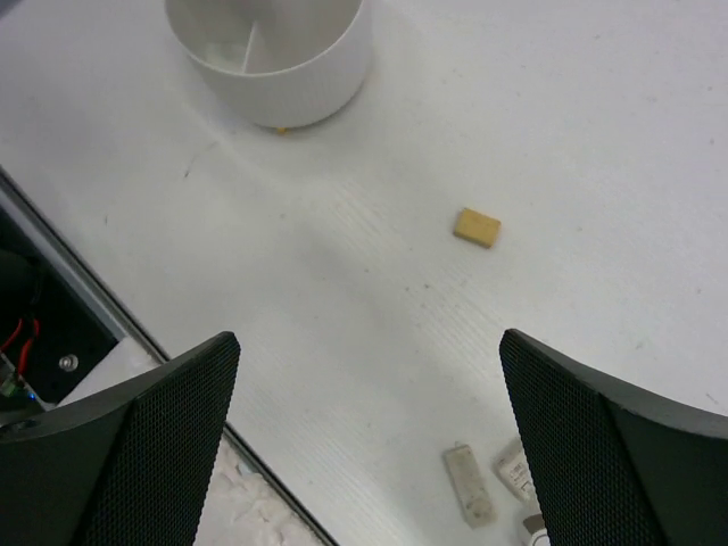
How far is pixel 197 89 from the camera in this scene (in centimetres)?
40.9

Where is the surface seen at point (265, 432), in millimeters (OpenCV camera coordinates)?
(-83, 119, 346)

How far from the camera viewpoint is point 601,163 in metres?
0.373

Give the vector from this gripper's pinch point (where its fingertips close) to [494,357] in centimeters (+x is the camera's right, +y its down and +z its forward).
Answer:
(9.5, 4.2, 19.8)

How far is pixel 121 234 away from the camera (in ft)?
1.267

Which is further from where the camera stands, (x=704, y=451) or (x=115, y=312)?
(x=115, y=312)

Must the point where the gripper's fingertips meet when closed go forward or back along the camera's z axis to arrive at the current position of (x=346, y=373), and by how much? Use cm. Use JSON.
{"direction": "forward", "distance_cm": 20.2}

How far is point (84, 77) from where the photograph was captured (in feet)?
1.376

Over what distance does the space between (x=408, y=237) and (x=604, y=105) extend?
20.6 cm

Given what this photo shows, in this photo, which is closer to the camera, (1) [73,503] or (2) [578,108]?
(1) [73,503]

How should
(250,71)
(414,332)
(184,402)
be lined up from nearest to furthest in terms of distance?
(184,402)
(250,71)
(414,332)

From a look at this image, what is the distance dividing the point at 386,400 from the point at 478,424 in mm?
72

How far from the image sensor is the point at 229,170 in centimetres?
39.1

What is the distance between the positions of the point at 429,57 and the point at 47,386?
0.424m

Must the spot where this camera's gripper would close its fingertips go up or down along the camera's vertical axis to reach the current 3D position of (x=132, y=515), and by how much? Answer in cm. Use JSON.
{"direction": "down", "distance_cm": 2.7}

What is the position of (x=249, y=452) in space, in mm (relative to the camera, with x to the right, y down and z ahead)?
(-95, 133, 343)

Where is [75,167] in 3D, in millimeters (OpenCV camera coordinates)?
(-270, -102, 402)

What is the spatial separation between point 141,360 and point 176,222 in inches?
4.67

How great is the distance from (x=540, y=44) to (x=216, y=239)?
33.4 centimetres

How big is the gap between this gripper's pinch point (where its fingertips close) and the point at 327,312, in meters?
0.216

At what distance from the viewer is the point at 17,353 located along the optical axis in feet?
1.164

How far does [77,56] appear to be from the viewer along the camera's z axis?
0.425m

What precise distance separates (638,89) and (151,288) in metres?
0.451

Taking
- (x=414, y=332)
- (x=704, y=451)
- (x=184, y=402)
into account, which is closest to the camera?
(x=704, y=451)

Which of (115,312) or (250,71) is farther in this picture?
(115,312)

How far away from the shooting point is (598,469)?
8.6cm

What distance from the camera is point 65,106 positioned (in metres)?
0.415
